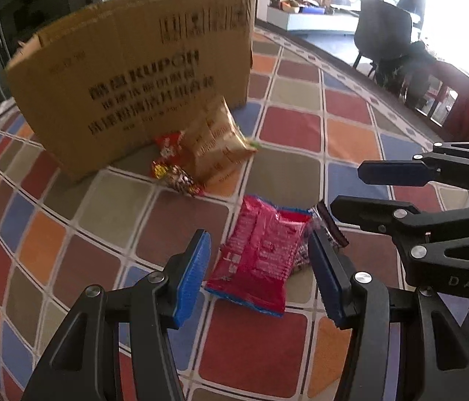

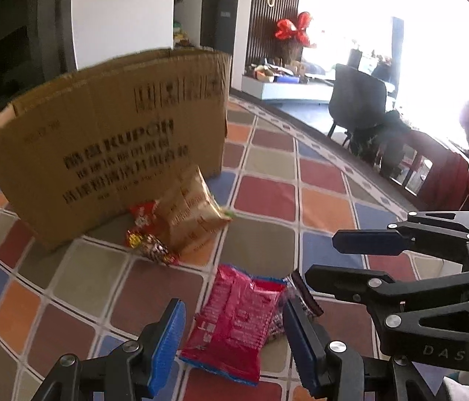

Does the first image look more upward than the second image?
no
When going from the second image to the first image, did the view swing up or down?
down
